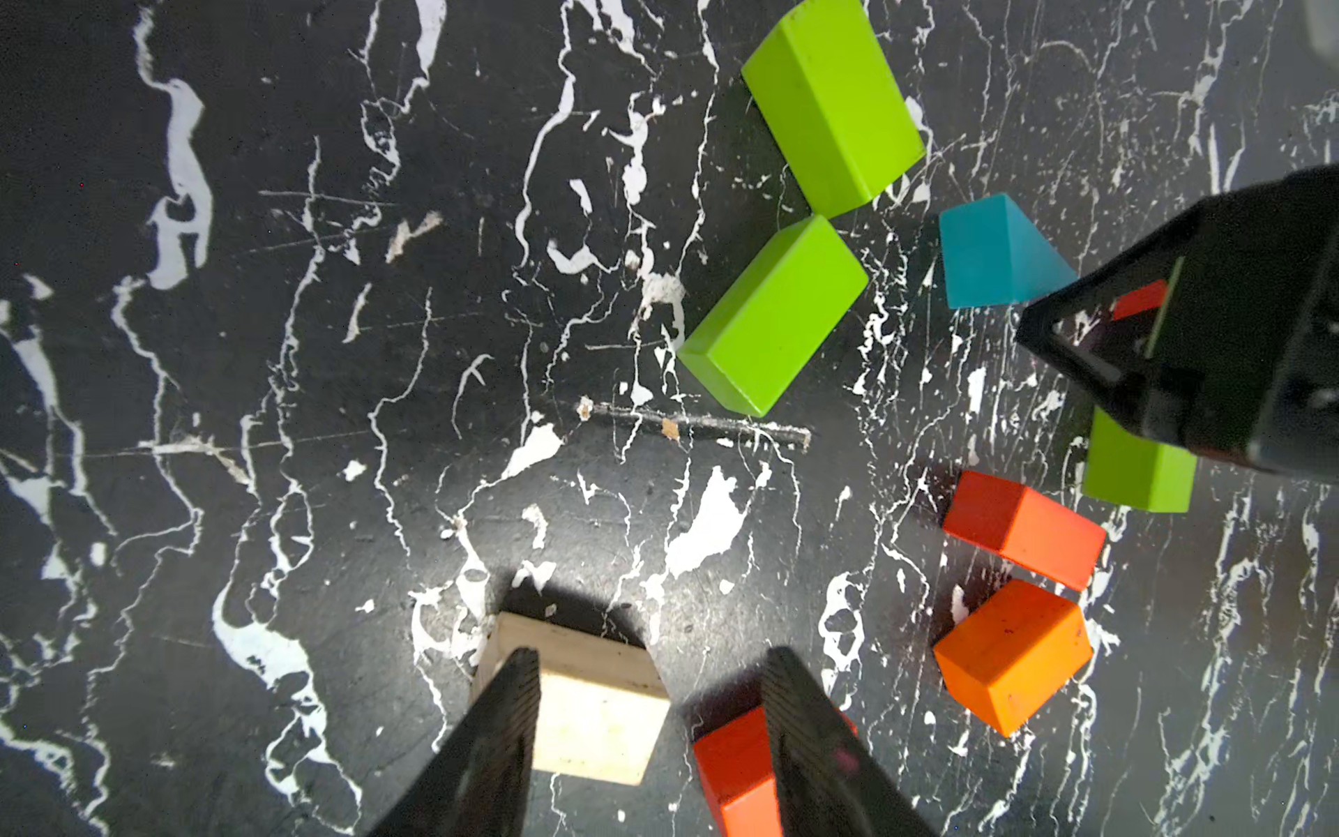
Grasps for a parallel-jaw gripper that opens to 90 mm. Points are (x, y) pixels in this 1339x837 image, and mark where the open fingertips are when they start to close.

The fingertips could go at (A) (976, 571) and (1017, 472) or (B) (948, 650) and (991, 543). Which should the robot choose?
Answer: A

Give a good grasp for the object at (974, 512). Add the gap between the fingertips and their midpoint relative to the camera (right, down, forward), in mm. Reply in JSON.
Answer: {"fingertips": [[983, 578], [1024, 472]], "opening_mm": 51, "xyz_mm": [164, 50, 221]}

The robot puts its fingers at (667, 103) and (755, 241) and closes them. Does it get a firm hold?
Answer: No

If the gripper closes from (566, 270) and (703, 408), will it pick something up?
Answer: No

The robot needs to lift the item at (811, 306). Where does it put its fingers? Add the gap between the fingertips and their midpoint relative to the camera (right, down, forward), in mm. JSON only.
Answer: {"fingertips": [[698, 248], [812, 380]], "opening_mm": 65, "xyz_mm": [37, -32, 172]}

